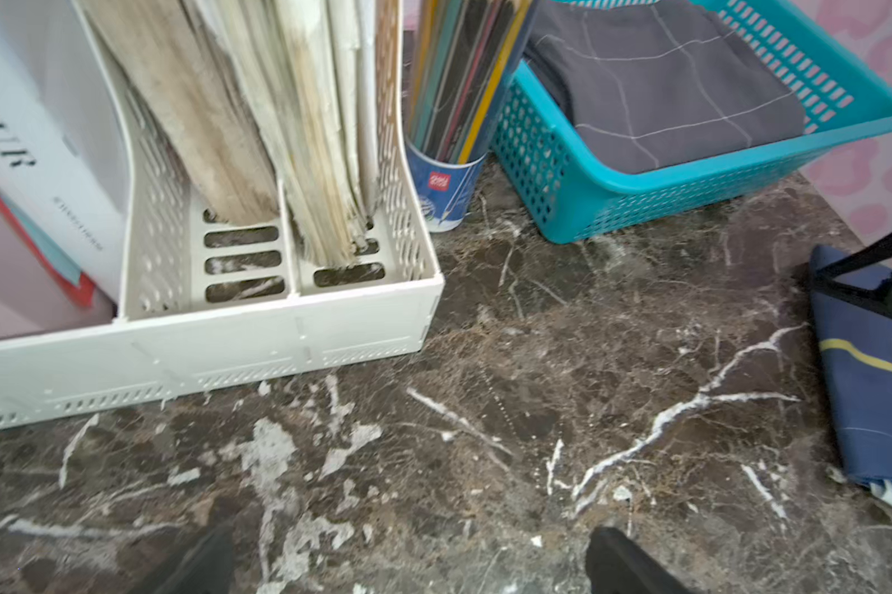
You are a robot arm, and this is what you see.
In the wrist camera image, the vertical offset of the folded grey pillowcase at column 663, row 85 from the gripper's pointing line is 12.0 cm up.
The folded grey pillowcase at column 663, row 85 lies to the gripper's right.
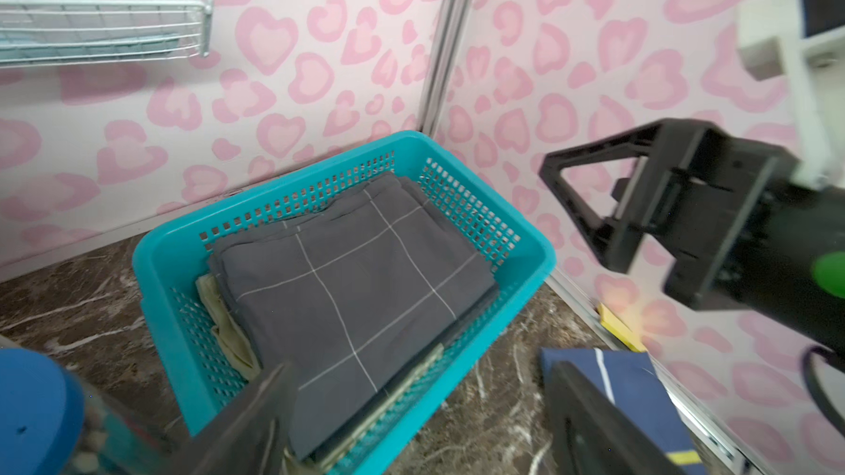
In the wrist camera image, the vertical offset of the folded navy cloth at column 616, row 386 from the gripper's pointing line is 26.6 cm down.
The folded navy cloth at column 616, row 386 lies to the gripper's right.
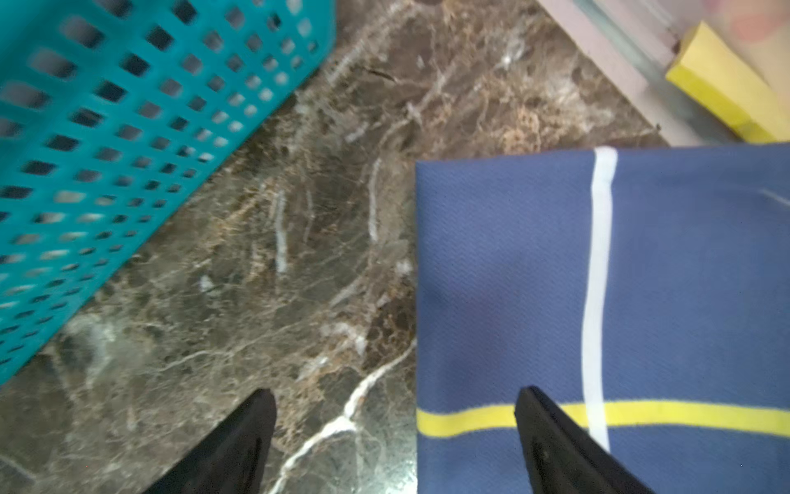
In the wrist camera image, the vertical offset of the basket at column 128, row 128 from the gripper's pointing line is 8.0 cm up.
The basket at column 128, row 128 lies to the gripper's left.
